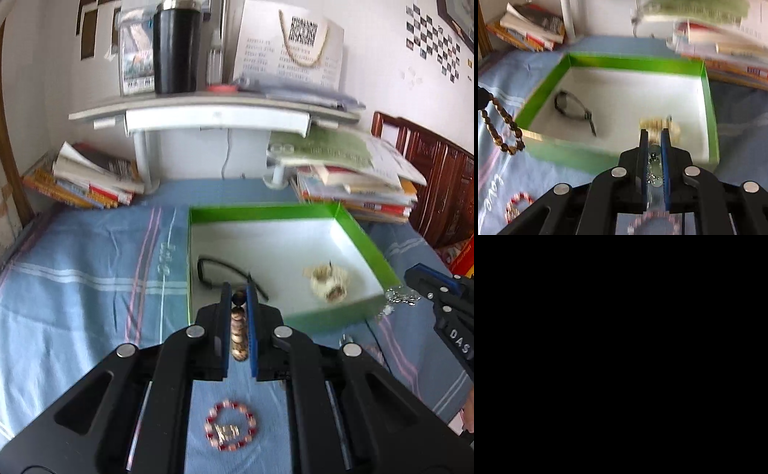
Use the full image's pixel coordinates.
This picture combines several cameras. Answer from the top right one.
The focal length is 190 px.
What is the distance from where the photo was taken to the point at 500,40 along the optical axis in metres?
0.576

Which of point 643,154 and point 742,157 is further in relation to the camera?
point 742,157

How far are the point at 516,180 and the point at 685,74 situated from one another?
35.6 cm

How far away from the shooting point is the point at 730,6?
275 mm

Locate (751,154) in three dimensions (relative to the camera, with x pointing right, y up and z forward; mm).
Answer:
(200, -68, 251)

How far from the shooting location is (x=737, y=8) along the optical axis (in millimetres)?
267

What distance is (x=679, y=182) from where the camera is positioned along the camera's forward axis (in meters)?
0.076

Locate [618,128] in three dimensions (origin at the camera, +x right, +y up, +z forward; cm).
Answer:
(-0.8, -1.9, 32.2)

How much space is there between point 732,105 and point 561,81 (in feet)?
1.117

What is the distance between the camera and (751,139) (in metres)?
0.266

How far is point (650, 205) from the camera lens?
232 millimetres

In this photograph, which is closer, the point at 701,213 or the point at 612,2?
the point at 701,213

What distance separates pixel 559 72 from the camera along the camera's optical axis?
353 millimetres

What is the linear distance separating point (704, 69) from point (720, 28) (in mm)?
82

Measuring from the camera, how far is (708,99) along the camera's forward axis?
25.4cm

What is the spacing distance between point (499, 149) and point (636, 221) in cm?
27.1

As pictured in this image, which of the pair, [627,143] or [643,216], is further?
[627,143]

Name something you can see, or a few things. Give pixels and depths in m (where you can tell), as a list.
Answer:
- silver chain [655, 168]
- brown beads [503, 127]: 0.344 m
- pale pink bead bracelet [655, 228]
- cream beads [658, 124]: 0.285 m
- black cord [574, 107]
